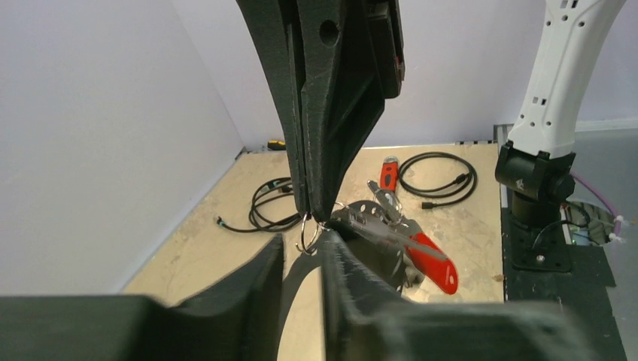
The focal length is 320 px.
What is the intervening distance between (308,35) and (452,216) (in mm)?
521

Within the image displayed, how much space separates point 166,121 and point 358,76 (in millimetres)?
774

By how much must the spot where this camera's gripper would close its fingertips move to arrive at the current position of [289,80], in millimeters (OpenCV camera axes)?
(-7, -68, -13)

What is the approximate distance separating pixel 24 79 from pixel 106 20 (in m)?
0.21

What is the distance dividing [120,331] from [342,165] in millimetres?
134

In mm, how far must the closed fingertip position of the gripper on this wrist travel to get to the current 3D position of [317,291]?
416

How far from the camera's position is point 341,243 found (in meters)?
0.12

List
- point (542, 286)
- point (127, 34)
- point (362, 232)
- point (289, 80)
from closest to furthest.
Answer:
1. point (289, 80)
2. point (362, 232)
3. point (542, 286)
4. point (127, 34)

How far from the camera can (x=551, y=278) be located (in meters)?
0.43

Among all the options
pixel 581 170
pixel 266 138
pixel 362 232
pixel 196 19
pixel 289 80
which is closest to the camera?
pixel 289 80

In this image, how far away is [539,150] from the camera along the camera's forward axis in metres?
0.41

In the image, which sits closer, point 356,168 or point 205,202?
point 356,168

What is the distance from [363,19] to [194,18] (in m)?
0.85

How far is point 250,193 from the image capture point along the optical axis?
32.46 inches

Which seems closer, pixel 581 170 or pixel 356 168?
pixel 581 170

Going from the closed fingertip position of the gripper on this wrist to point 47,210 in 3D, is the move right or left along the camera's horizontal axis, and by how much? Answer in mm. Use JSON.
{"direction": "left", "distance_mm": 499}

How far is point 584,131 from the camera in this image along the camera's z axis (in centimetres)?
64.3

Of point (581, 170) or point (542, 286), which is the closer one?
point (542, 286)

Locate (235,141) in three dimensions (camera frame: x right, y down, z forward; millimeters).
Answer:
(-283, -132, 1028)

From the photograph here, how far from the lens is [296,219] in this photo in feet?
2.23

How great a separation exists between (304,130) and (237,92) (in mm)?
872

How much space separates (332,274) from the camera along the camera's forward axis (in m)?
0.09

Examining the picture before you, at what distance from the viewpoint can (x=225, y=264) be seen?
64.6cm

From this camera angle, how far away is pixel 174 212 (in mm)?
827

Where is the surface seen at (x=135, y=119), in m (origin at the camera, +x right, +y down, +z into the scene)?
(-0.430, -0.145, 0.734)

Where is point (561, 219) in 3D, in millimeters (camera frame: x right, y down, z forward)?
(372, 56, 501)

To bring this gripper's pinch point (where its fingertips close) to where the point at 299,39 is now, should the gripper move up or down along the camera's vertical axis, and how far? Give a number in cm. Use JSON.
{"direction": "up", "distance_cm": 8.4}
